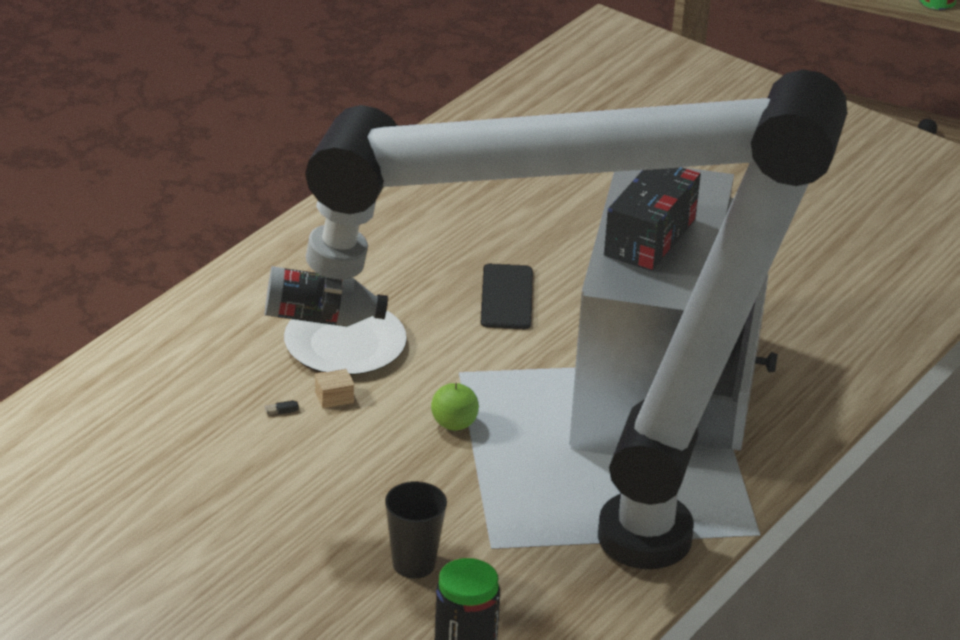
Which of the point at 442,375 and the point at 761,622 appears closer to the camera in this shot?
the point at 761,622

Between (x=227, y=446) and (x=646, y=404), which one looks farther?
(x=227, y=446)

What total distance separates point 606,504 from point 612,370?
0.17 metres

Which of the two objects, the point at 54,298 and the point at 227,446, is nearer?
the point at 227,446

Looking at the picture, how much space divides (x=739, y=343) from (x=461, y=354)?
37.6cm

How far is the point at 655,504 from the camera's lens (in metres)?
2.98

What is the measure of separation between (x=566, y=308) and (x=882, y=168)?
623 millimetres

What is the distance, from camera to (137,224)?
4.87 m

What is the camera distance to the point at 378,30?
5.52 metres

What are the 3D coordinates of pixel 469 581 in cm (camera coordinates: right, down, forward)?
(-1.2, 29.5, 280.1)

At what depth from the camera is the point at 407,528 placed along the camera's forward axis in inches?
115.12

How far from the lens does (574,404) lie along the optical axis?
10.325 ft

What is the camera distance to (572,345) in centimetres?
337.0

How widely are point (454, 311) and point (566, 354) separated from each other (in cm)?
17.6

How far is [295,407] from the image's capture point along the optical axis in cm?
322.2

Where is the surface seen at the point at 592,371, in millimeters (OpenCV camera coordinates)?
(141, 64, 3111)

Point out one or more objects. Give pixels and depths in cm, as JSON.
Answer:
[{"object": "cup", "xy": [415, 526], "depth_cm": 292.0}, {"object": "plug", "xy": [282, 407], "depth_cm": 321.8}]

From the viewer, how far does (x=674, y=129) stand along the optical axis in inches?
105.44
